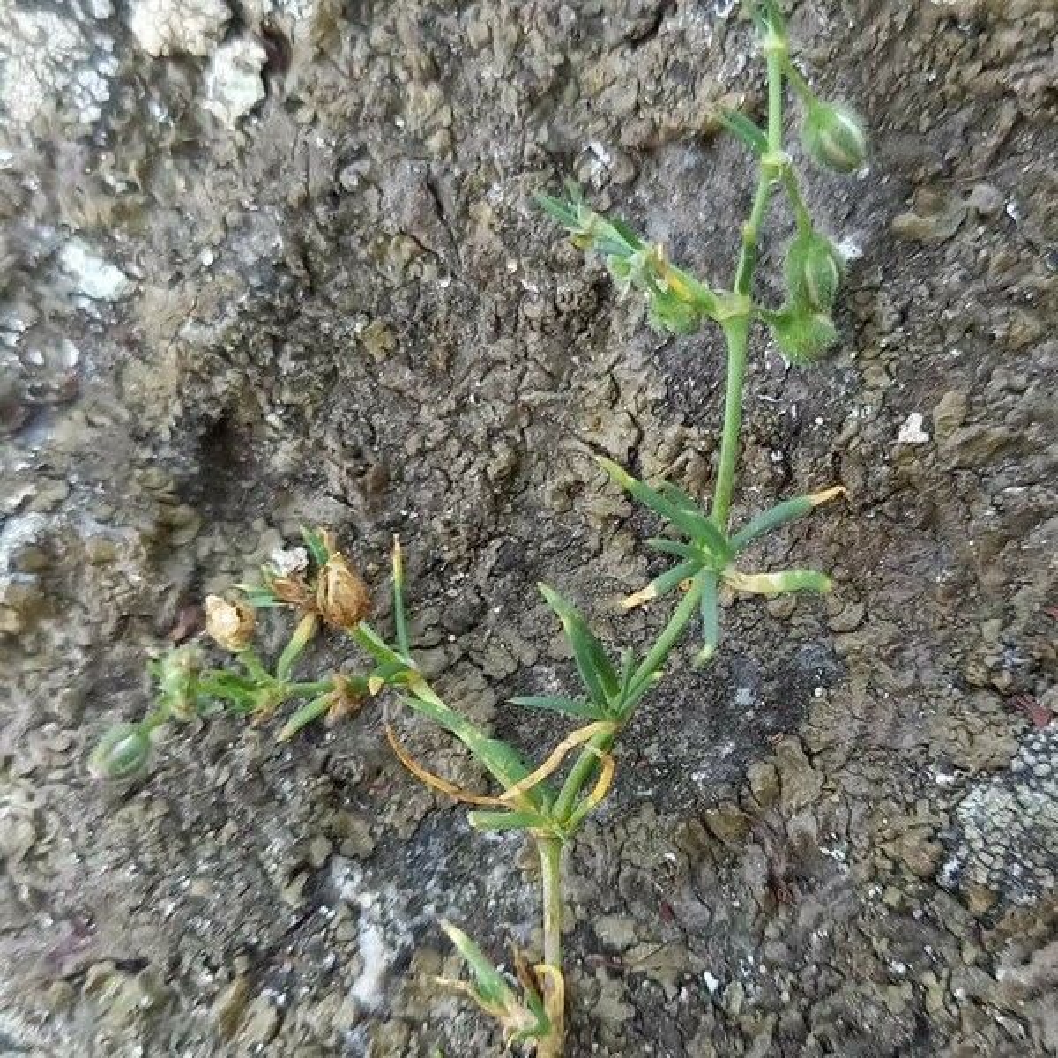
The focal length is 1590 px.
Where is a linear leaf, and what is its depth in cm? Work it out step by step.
Location: (672, 512)
Edge pixels: (598, 459), (730, 552)
Span in the image = sqrt((730 - 598)**2 + (552 - 459)**2) = 161 px
Physical span ~ 1.0 cm
Distance = focal length * physical span / span in the image = 1590 * 1.0 / 161 = 9.9 cm
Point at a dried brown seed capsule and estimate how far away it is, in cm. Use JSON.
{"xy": [341, 595], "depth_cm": 9.5}
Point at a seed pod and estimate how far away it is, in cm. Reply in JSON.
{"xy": [813, 270], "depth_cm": 10.3}
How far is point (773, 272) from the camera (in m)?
0.111
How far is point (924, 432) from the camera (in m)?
0.109
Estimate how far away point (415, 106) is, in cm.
11.0
